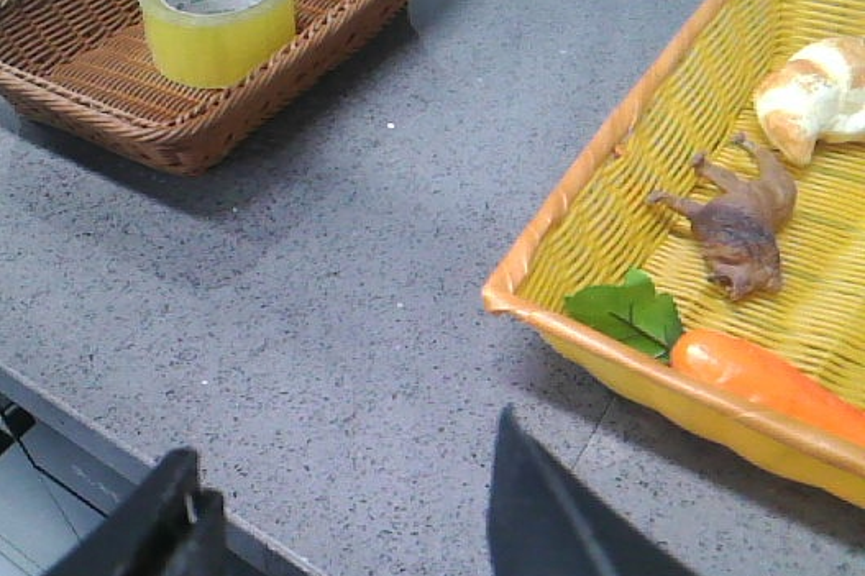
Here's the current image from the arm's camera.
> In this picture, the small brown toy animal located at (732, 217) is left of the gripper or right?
Right.
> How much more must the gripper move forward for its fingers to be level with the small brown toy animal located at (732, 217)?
30.4 centimeters.
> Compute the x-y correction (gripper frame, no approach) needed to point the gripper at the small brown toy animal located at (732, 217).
Right 19.8 centimeters / down 4.5 centimeters.
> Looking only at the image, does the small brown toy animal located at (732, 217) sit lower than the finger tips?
No.
